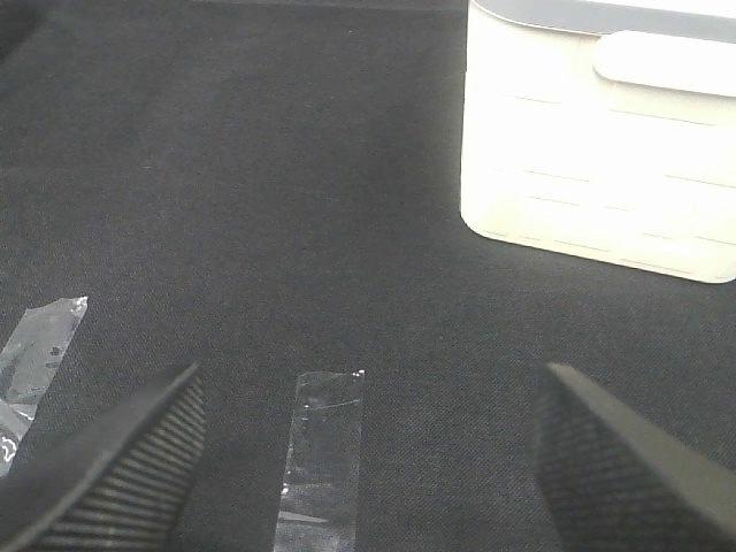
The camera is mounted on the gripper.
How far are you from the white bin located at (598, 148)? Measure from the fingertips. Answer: Approximately 11.6 inches.
